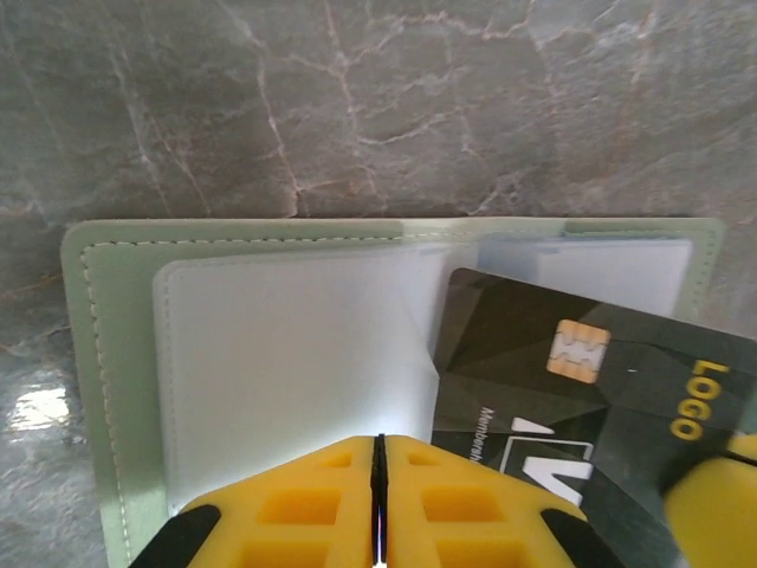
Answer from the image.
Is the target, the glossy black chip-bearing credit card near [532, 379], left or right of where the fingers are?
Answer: right
